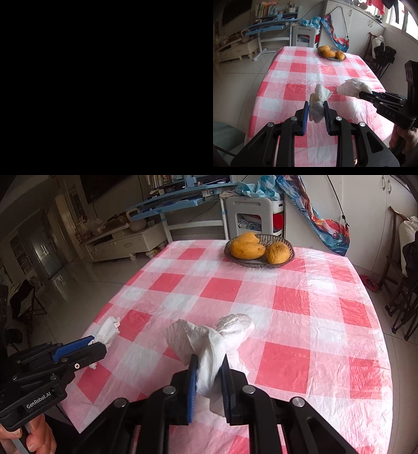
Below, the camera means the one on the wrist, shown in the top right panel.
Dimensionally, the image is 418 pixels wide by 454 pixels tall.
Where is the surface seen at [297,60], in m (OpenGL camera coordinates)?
(-0.070, 0.092, -0.302)

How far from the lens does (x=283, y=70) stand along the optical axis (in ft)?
0.810

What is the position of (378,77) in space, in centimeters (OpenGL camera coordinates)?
(107.1, 10.4, -100.4)

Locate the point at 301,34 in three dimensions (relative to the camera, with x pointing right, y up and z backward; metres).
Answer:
(-0.194, 0.701, -0.979)

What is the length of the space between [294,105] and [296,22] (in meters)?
1.210

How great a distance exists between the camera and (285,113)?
0.154 meters

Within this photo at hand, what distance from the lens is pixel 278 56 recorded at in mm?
300

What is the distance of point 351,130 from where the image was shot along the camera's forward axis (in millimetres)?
61

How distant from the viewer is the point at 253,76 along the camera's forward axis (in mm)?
741

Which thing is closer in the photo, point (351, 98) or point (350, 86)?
point (350, 86)

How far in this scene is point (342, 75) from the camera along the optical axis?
0.922 ft

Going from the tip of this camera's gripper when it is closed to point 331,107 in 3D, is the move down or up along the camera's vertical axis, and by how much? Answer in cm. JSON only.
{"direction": "down", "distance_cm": 2.4}

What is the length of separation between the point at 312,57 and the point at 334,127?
310 mm

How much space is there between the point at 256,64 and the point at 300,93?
3.702 ft

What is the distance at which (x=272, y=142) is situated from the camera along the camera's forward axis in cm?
4.7

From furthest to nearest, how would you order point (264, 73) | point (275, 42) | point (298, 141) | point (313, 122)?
point (275, 42) > point (264, 73) > point (313, 122) > point (298, 141)

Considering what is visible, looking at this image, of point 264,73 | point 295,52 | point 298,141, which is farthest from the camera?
point 264,73

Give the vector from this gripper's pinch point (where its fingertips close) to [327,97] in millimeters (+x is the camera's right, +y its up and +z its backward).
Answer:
(21, 11, -3)

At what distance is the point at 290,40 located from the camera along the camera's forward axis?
1034 millimetres

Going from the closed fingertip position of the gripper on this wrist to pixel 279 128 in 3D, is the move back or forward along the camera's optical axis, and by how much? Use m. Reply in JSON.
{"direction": "back", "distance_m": 0.065}

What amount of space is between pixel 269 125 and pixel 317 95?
8.6cm

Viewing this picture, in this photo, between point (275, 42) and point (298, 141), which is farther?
point (275, 42)

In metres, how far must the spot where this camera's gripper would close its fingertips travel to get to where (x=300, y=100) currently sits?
0.065

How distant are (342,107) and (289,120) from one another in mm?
153

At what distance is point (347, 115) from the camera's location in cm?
17.3

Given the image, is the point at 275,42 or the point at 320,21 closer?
the point at 320,21

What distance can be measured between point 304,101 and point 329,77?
0.406 feet
